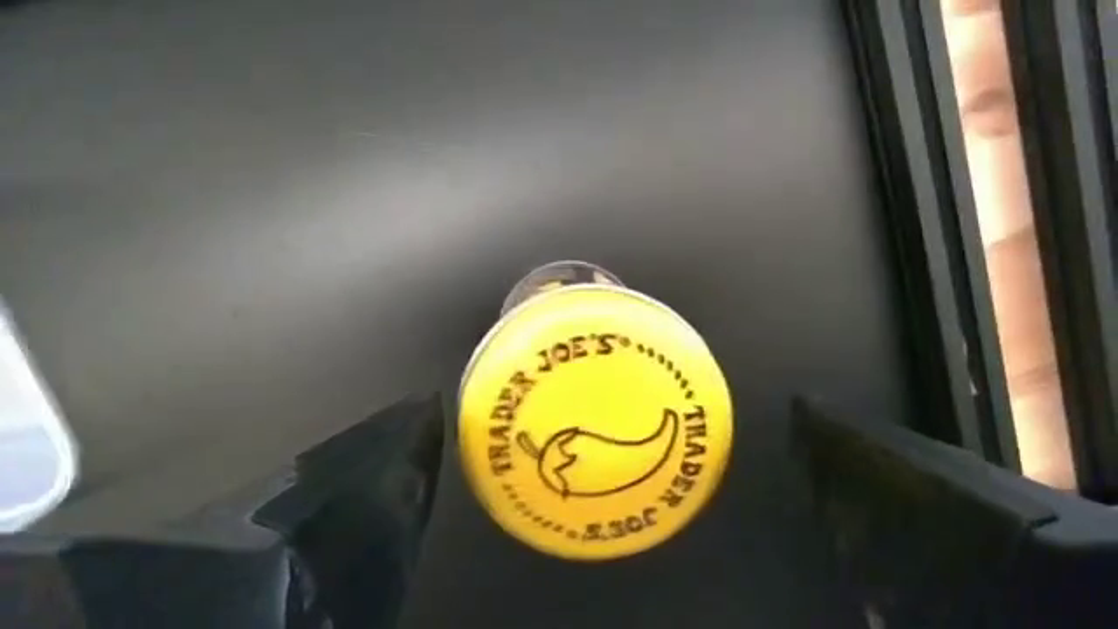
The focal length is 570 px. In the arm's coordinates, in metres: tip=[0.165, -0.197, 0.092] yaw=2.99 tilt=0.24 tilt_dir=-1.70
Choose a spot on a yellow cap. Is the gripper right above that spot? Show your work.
Yellow cap: at (594, 420)
Where the gripper would land: (618, 413)
Offset right in the image ≈ -0.006 m
Offset up in the image ≈ 0.003 m
Image right, in the arm's axes = (cos(yaw), sin(yaw)) = (cos(2.99), sin(2.99)) = (-0.989, 0.151)
Image up, in the arm's axes = (-sin(yaw), cos(yaw)) = (-0.151, -0.989)
Move = offset right × image right + offset up × image up = -0.006 × (-0.989, 0.151) + 0.003 × (-0.151, -0.989) = (0.005, -0.004) m
New position = tip + move = (0.165, -0.197) + (0.005, -0.004) = (0.170, -0.201) m
Distance to move = √(0.005² + (-0.004)²) = 0.006 m
Lined up (within 0.02 m)? 0.006 < 0.02, so yes
